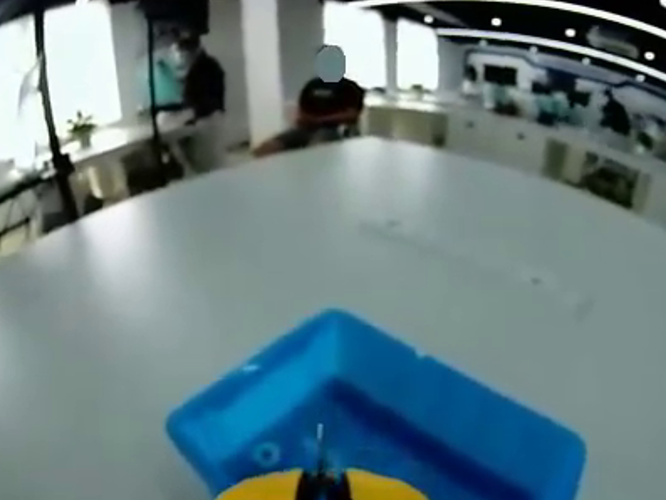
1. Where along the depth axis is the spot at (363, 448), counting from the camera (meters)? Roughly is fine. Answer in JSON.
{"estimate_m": 0.18}
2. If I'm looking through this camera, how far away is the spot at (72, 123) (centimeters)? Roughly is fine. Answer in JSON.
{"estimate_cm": 215}
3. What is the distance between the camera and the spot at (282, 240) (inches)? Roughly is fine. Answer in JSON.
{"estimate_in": 17}
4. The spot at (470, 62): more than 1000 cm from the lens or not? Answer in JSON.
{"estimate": false}
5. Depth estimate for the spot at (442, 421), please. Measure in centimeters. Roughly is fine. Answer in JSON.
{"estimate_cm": 18}
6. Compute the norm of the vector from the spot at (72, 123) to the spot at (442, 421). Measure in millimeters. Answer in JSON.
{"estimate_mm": 3108}
